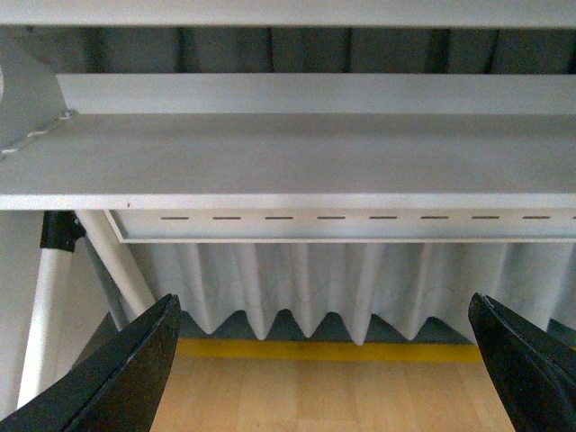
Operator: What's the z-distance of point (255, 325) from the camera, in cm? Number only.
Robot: 80.8
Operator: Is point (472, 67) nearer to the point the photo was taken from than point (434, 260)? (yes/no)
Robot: yes
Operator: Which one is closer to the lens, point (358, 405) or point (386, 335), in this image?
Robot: point (358, 405)
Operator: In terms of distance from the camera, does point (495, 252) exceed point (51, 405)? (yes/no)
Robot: yes
